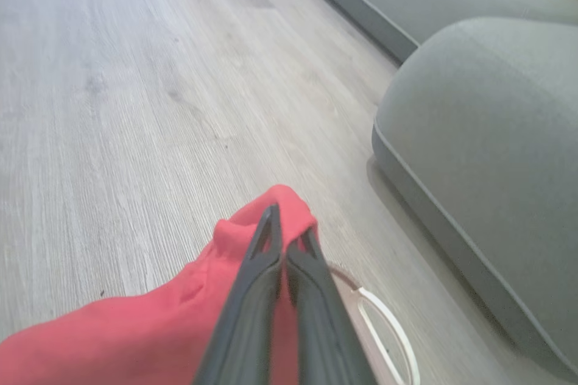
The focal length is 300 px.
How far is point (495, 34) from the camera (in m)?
0.459
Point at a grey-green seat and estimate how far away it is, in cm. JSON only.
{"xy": [544, 150], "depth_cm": 38.1}
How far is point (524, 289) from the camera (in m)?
0.431
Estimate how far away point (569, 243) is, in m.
0.371
